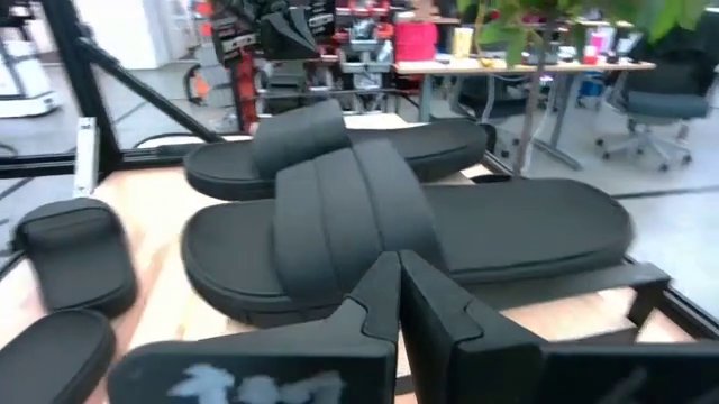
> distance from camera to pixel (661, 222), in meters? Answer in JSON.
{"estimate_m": 2.046}
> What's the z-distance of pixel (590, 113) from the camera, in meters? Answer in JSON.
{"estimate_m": 3.767}
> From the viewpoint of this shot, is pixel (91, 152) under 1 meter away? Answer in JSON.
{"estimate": true}
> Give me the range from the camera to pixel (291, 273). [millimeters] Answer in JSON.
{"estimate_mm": 164}
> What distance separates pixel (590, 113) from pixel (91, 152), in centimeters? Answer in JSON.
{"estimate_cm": 434.0}
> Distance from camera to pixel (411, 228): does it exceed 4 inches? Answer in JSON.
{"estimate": true}
